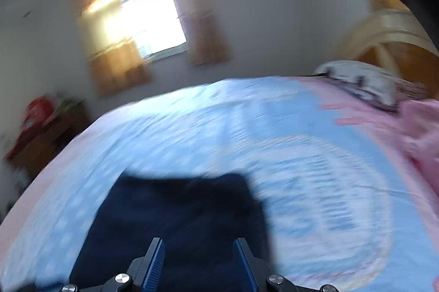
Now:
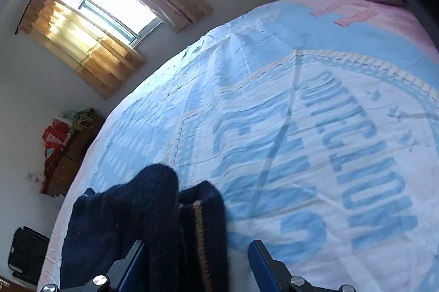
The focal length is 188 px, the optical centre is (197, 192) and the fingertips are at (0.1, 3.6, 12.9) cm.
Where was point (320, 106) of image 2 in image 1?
[315, 173]
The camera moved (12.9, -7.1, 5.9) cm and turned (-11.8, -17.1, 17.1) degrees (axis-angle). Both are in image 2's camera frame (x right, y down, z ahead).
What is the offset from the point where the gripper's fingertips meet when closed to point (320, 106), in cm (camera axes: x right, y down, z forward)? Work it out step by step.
Match in image 1: (315, 173)
Lens distortion: too large to triangulate
Depth by eye ≈ 12.4 cm
Right of the camera ≈ 10.7 cm
Down from the camera ≈ -7.5 cm
From the fingertips = (right, down, depth) − fingertips = (10.7, -7.5, 12.4) − (0.1, 3.6, 12.9) = (10.6, -11.1, -0.5) cm
Would closing now pinch that exact spot? no
